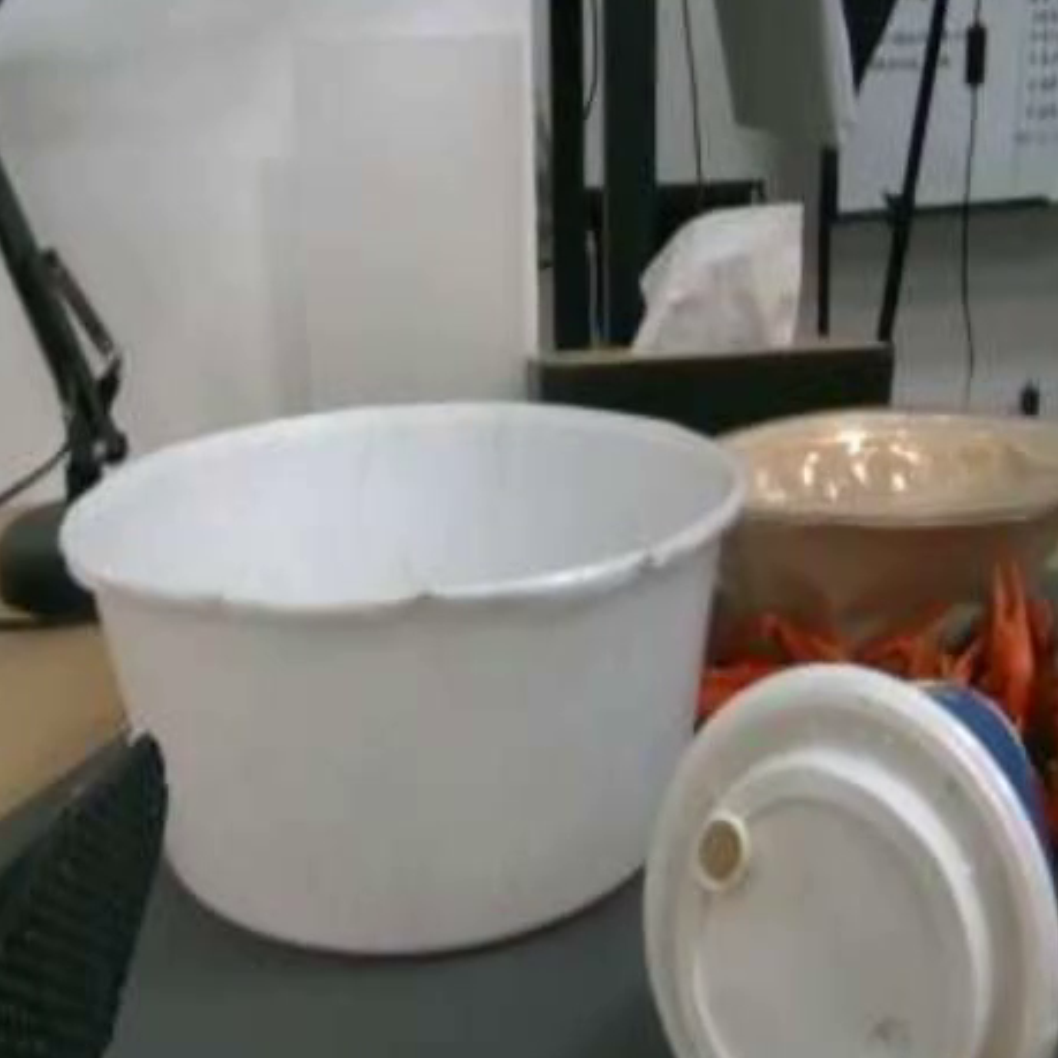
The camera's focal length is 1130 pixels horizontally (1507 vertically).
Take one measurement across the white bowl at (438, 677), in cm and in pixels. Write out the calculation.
Real size ≈ 17.5 cm
Opposite edges: (119, 691), (700, 667)
Apparent size = √((700 − 119)² + (691 − 667)²) = 581 px
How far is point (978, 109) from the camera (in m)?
2.509
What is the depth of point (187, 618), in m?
0.295
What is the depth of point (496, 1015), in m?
0.305
